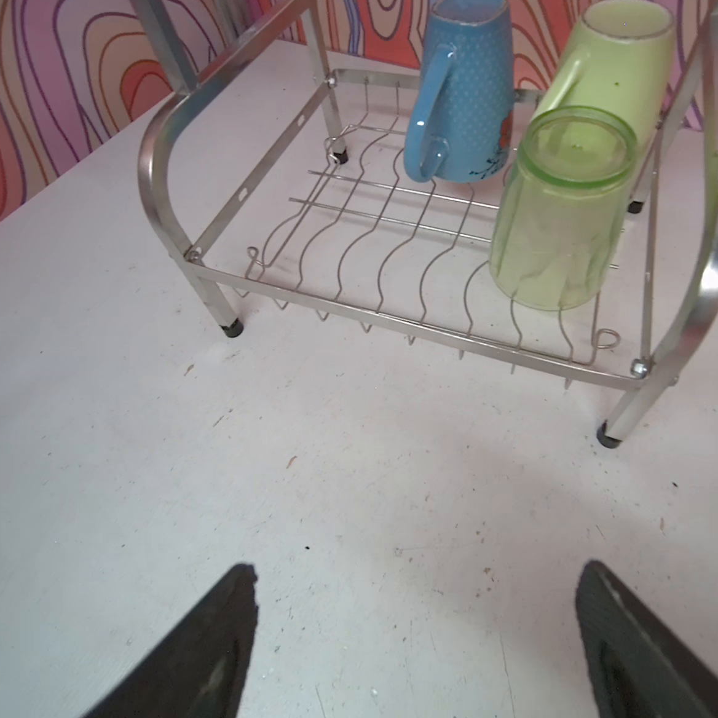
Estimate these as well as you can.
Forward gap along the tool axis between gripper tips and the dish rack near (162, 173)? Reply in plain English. To be level with the dish rack near (162, 173), the gripper must still advance 21.2 centimetres.
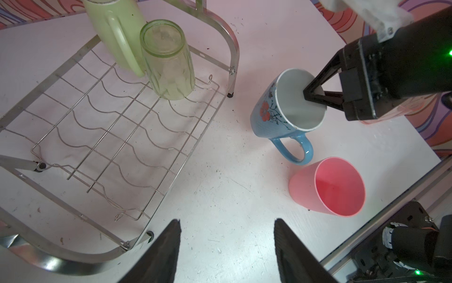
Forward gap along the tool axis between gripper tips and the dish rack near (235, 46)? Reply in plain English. To be level with the dish rack near (235, 46), the gripper must still advance 22.8 centimetres.
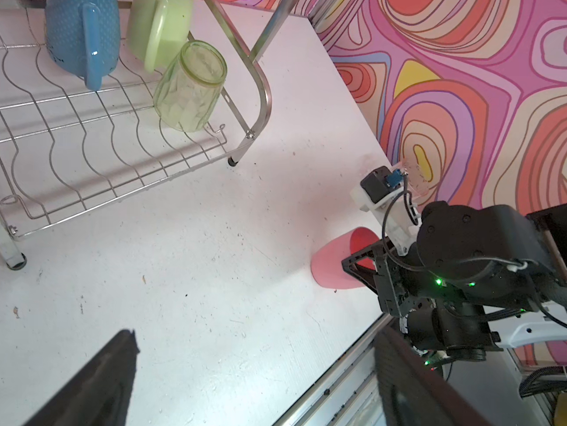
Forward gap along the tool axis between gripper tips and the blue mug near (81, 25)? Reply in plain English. To be level with the blue mug near (81, 25), the gripper must still advance 29.0 centimetres.
